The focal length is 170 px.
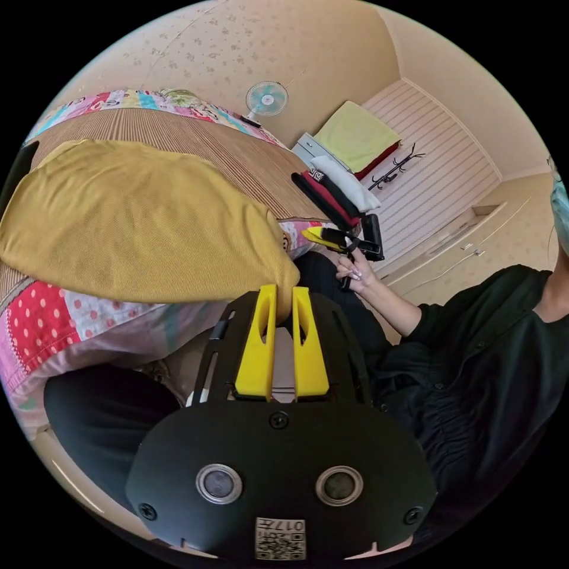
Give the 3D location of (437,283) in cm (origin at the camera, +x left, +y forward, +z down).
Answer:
(-101.2, 86.5, -4.4)

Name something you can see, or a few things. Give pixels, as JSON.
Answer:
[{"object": "yellow long sleeve", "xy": [136, 219]}]

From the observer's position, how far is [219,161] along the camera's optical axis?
36.5cm

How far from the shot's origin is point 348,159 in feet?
5.323

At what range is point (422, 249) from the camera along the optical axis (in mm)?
1743

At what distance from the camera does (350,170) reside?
5.348ft

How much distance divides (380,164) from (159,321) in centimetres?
257.5

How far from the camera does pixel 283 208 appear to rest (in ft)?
1.409

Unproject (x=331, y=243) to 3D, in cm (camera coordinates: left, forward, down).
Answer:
(-9.3, 34.0, -9.9)

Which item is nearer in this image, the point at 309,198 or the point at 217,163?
the point at 217,163

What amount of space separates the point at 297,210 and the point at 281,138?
6.482 ft

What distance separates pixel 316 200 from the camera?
673mm

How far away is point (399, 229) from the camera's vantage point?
1.877m

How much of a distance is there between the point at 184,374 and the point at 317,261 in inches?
26.95

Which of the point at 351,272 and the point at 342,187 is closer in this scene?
the point at 351,272

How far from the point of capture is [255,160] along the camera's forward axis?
531mm

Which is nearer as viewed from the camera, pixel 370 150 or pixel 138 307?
pixel 138 307

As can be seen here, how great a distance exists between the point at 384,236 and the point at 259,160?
81.00 inches
